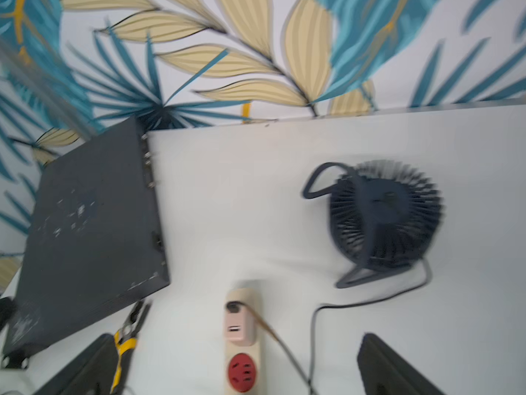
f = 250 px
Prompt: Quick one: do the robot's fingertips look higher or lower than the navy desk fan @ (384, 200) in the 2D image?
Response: The robot's fingertips are lower in the 2D image.

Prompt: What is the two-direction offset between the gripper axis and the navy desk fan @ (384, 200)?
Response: The gripper should go 183 millimetres right and 48 millimetres down.

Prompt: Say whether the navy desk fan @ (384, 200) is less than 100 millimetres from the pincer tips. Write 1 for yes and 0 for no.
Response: 0

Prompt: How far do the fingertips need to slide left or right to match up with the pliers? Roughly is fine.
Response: Something like 176 millimetres left.

